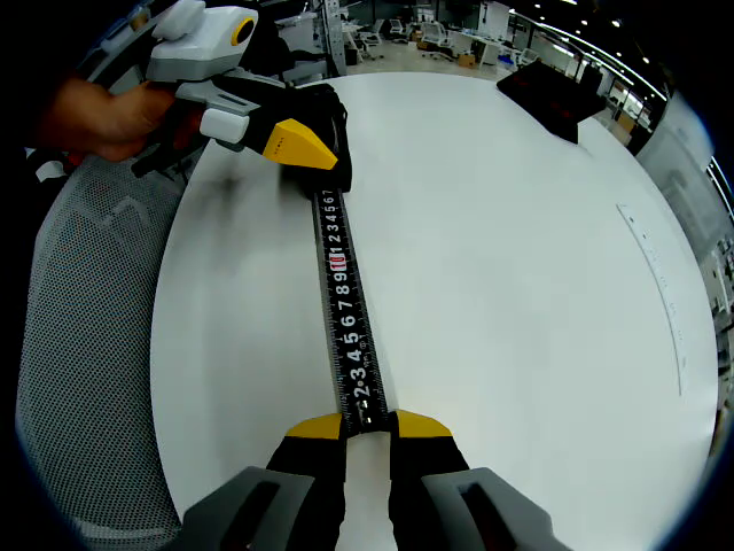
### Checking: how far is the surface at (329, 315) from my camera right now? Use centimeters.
13.0 cm.

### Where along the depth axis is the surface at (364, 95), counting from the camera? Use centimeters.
28.9 cm.

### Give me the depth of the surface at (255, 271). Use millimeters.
168 mm.

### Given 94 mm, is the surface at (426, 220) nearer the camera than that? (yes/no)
No.

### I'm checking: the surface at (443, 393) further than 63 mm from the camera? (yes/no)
Yes.

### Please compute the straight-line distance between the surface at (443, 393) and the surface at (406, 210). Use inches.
5.3 in.

